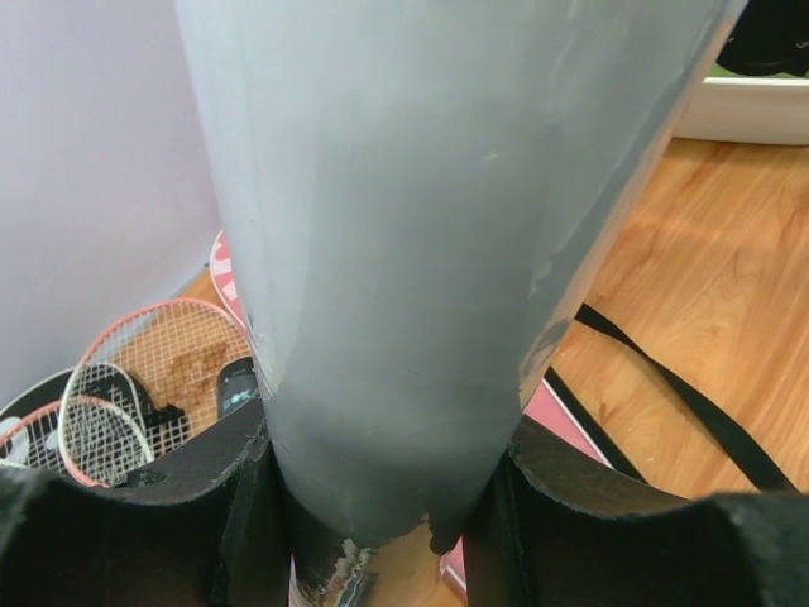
[request] How far left or right should I steer the arm to line up with the black strap at pixel (733, 439) in millimetres? Use signs: + is right.
[reply] 234
[request] What's the along-axis gap between the gripper tips and the black strap at pixel (733, 439) in millimetres?
[reply] 81
